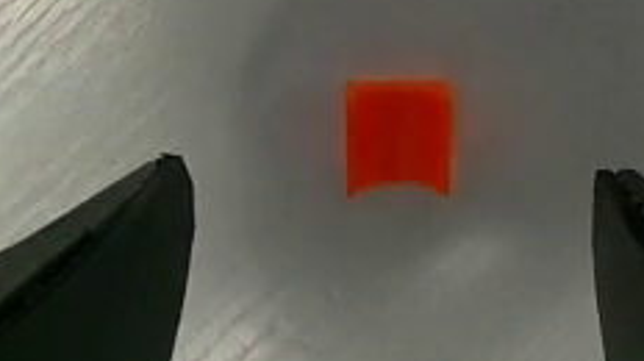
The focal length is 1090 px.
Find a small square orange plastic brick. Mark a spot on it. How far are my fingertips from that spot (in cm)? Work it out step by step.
Where the fingertips would meet: pixel (388, 183), depth: about 14.9 cm
Small square orange plastic brick: pixel (395, 118), depth: about 16.7 cm
Forward = object depth - fingertip depth = 16.7 - 14.9 = 1.8 cm
Right of the fingertips: about 0.0 cm
Down from the fingertips: about -0.8 cm
Total distance = sqrt(forward^2 + right^2 + down^2) = sqrt(1.8^2 + 0.0^2 + (-0.8)^2) = 2.0 cm
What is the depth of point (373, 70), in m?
0.168
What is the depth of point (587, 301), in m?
0.181
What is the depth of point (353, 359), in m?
0.180
